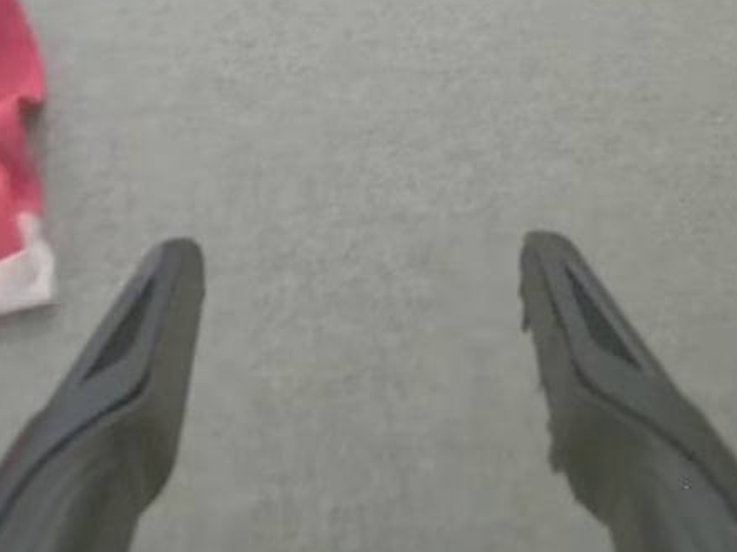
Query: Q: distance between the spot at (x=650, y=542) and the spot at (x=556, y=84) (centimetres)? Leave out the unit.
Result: 22.9
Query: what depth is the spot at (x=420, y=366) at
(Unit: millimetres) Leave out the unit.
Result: 195
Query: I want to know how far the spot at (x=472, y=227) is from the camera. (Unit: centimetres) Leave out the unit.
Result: 22.6
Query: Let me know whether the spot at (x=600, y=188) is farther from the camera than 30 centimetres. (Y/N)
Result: N
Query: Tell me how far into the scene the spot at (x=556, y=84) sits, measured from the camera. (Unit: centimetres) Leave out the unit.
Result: 27.9
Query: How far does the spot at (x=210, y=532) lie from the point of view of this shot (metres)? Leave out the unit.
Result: 0.165
